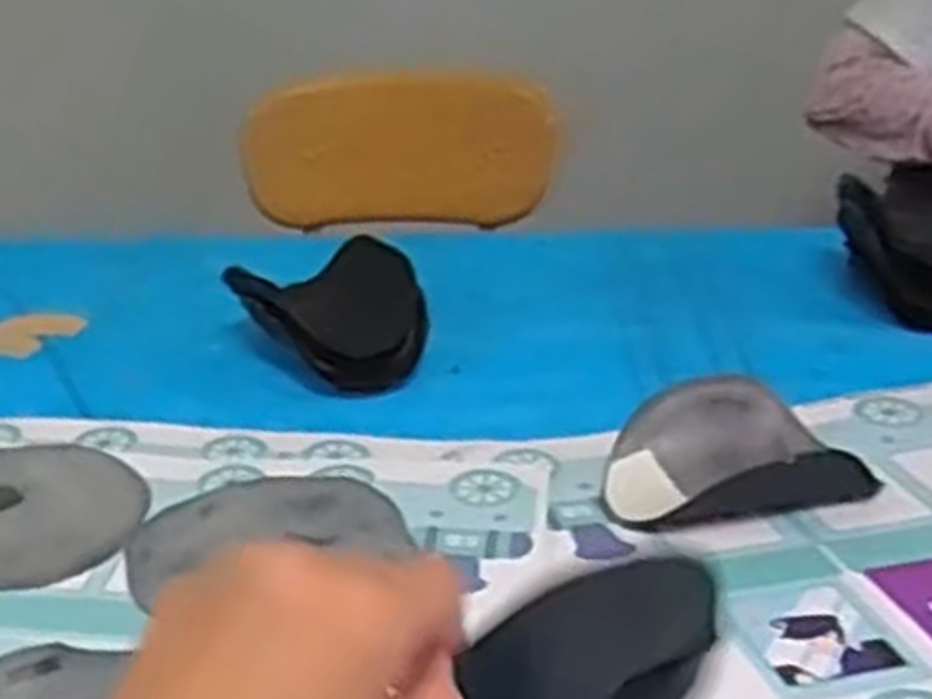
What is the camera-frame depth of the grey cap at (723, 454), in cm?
70.4
